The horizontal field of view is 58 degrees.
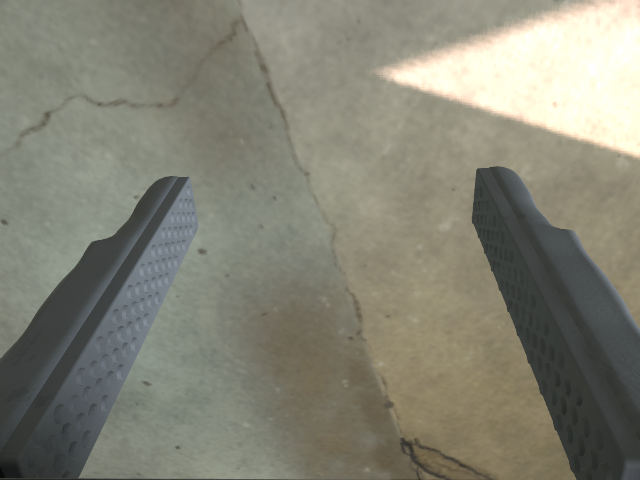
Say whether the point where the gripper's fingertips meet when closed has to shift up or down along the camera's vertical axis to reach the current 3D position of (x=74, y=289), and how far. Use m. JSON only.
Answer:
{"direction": "down", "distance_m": 0.022}

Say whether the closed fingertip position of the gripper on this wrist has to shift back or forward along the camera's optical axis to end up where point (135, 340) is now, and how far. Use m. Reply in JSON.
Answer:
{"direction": "back", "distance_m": 0.047}

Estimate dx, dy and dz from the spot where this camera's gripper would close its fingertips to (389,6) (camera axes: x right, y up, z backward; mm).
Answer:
(76, 257, -493)

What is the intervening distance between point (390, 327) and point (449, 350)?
0.342 ft

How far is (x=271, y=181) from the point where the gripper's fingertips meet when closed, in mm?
615

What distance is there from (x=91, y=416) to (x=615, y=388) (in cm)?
8.6

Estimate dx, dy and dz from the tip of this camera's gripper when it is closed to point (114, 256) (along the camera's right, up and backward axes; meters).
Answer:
(-0.049, -0.016, 0.042)

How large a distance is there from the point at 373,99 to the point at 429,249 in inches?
9.14

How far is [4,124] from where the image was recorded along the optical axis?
75.2cm

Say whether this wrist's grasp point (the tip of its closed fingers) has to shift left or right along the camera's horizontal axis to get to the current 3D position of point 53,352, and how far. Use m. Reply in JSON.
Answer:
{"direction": "left", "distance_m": 0.049}

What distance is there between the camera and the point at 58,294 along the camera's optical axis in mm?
114

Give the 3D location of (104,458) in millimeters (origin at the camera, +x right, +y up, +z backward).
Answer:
(-400, -406, -1067)

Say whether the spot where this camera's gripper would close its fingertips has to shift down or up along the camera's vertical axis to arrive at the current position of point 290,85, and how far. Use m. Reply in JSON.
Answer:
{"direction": "up", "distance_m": 0.179}

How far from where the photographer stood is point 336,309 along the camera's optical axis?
2.874ft

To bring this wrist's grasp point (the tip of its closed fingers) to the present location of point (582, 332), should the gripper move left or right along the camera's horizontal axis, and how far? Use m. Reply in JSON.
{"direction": "right", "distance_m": 0.040}

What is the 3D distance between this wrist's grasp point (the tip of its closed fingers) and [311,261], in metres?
0.67

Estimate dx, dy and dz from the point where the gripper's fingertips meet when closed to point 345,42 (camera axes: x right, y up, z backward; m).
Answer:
(0.027, 0.223, -0.515)

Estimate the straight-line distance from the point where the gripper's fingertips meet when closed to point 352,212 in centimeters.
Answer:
62.8

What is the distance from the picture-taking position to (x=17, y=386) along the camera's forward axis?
0.298ft

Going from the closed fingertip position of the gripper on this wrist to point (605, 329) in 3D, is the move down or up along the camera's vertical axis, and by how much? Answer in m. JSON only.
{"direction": "down", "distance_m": 0.027}
